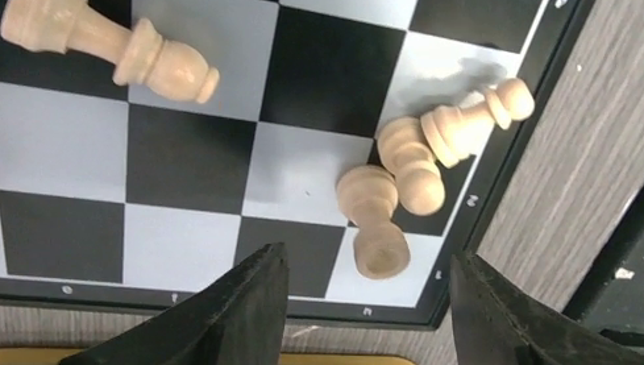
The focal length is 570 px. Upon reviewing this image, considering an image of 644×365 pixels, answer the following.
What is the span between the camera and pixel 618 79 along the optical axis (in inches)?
6.68

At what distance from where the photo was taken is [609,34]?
6.33 inches

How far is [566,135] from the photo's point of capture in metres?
0.181

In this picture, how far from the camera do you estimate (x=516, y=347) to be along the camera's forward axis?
7.8 centimetres

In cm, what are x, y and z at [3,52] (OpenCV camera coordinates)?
(-7.1, -2.9, 13.5)

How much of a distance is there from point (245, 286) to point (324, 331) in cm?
12.3

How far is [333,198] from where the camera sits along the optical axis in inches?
6.59

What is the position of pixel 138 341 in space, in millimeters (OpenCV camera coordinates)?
(-26, 23, 85)

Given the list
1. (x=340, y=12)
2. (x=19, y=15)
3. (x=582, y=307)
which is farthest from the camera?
(x=582, y=307)

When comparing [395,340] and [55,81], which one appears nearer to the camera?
[55,81]

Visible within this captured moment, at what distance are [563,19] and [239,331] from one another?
0.111 m

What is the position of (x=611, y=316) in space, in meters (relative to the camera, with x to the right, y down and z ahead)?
(0.126, 0.059, 0.236)

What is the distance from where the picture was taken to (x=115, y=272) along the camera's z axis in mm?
177

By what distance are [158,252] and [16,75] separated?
0.202ft

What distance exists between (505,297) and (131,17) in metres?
0.101

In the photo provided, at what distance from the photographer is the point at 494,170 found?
0.167 m

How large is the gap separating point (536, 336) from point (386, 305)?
0.383 ft

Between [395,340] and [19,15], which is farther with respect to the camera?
[395,340]

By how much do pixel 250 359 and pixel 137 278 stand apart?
8.5cm

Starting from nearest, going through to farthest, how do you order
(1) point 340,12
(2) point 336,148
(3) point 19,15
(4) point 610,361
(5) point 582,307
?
(4) point 610,361 → (3) point 19,15 → (1) point 340,12 → (2) point 336,148 → (5) point 582,307

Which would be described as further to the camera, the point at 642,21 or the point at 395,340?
the point at 395,340

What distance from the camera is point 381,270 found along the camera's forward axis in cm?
14.3

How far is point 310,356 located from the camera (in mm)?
231
